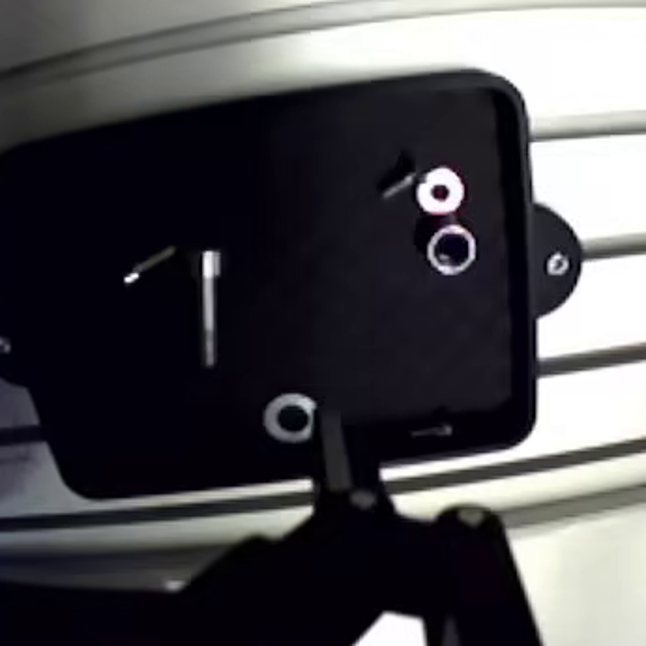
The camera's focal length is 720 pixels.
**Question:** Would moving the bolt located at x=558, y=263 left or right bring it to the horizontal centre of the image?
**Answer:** Left

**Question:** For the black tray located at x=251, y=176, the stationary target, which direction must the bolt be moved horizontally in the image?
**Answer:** Left

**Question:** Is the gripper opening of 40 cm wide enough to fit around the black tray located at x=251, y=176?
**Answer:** Yes

